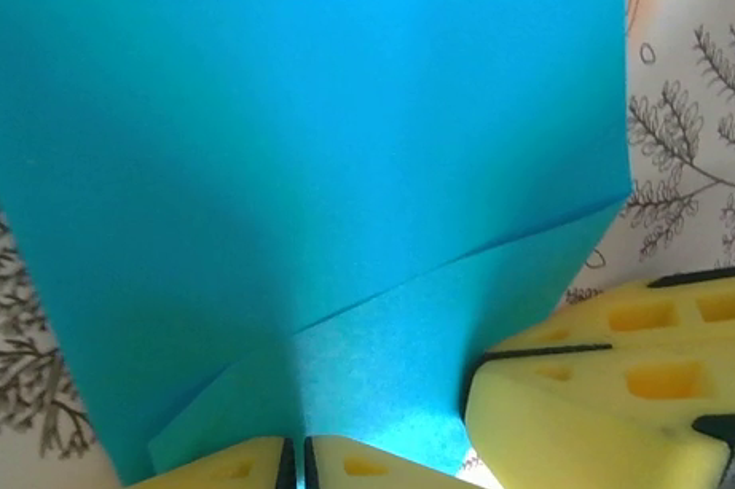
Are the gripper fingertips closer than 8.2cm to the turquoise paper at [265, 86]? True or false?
True
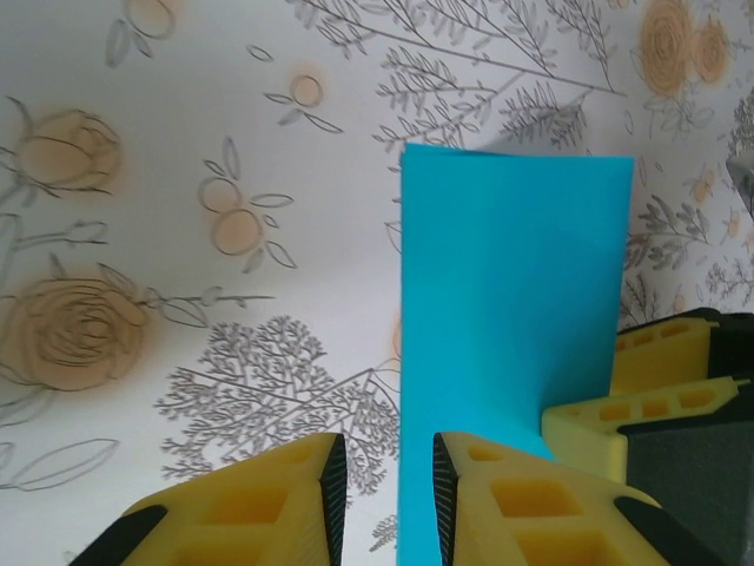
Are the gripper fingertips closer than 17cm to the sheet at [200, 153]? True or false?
True
